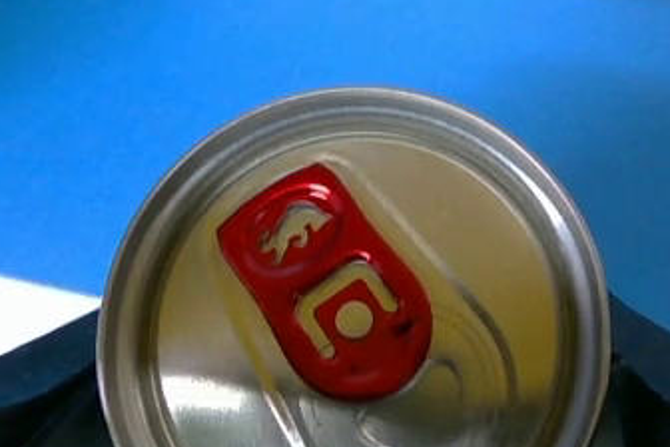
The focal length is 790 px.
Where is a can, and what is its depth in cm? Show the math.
Position in the image: (355, 326)
Opposite edges: (98, 345), (609, 345)
Span in pixels = 609 - 98 = 511 px
True span ~ 5.4 cm
Depth = focal length * true span / span in pixels = 790 * 5.4 / 511 = 8.3 cm
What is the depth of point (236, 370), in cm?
8.4
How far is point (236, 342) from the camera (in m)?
0.085
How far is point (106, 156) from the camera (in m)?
0.220
